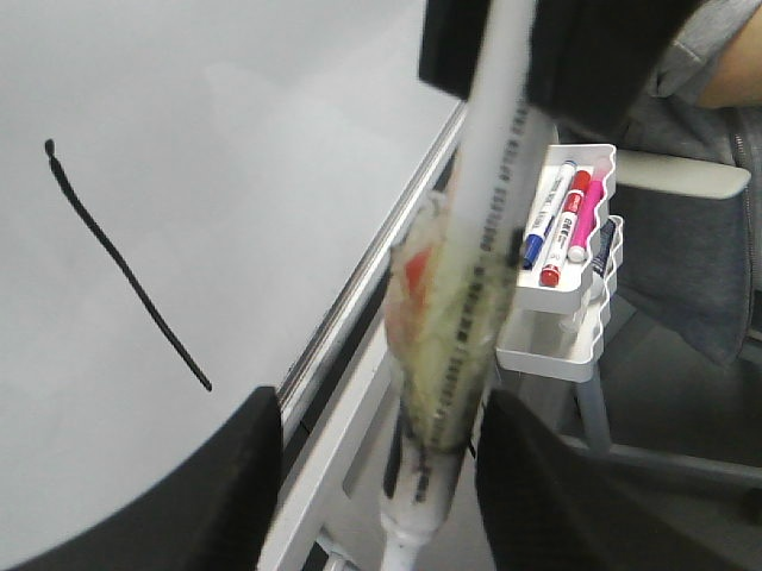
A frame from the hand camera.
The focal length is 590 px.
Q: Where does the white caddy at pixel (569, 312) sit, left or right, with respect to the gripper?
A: right
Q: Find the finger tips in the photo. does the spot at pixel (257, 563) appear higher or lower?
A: lower
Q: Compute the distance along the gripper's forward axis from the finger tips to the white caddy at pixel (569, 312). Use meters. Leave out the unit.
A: 0.302
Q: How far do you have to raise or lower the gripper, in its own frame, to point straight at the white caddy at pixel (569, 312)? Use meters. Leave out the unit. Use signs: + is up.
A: -0.119
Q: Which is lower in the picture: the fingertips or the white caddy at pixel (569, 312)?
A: the fingertips
